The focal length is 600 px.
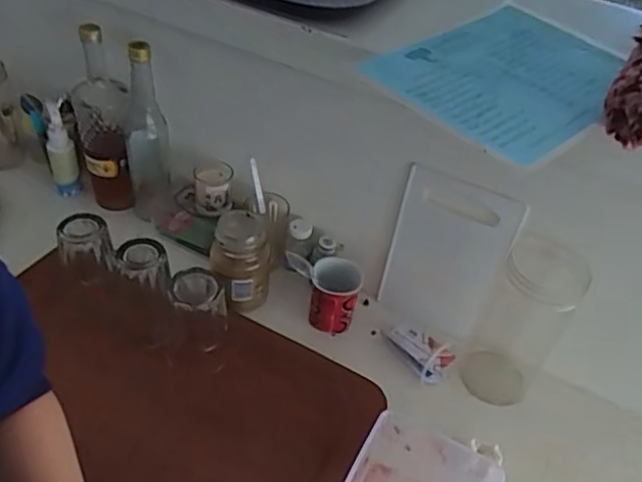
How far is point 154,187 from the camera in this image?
0.854m

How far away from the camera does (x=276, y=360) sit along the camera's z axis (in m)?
0.717

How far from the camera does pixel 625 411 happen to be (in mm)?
741

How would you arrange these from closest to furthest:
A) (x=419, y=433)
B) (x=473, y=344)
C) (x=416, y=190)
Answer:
(x=419, y=433) → (x=416, y=190) → (x=473, y=344)

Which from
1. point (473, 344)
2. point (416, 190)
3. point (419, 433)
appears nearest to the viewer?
point (419, 433)

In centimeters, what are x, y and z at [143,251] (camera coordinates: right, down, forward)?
(-21.0, 1.3, 70.6)

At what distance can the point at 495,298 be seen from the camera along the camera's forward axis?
2.421ft

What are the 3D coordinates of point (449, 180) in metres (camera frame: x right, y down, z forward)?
(0.145, -0.069, 0.673)

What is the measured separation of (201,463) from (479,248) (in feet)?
1.303

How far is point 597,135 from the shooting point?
547mm

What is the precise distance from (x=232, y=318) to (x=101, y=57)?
37.9cm

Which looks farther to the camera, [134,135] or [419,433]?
[134,135]

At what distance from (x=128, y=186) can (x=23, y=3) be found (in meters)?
0.277

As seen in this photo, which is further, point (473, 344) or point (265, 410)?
point (473, 344)

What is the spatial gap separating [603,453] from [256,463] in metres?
0.405

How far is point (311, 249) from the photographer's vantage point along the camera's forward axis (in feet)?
2.707

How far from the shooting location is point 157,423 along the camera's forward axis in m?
0.654

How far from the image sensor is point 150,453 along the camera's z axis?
2.080ft

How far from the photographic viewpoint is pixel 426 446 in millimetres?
622

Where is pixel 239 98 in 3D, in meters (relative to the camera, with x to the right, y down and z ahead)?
(-0.100, -0.176, 0.736)

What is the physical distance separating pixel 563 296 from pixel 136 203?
0.601 m

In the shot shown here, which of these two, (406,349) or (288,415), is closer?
(288,415)

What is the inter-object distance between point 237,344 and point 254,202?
0.684 feet
